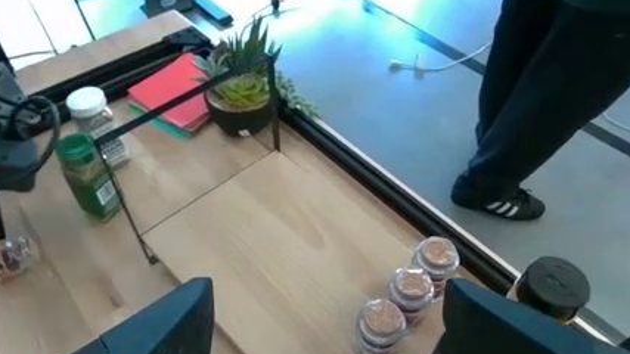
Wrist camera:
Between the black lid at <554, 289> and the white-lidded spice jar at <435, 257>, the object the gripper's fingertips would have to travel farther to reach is the white-lidded spice jar.
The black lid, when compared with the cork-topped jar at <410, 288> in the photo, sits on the right.
